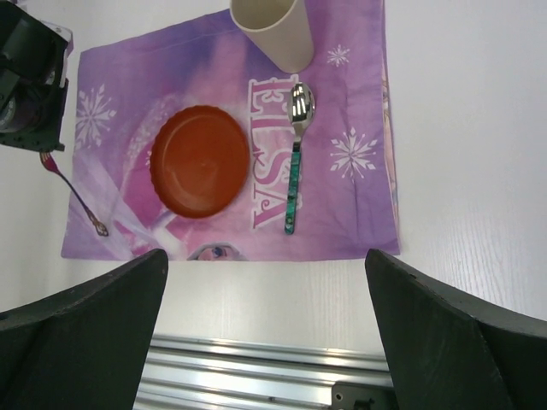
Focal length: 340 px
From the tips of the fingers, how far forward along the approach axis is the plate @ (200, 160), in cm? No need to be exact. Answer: about 32 centimeters
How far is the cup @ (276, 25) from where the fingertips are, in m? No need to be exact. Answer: about 0.32 meters
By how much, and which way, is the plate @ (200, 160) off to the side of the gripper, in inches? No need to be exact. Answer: left 4 inches
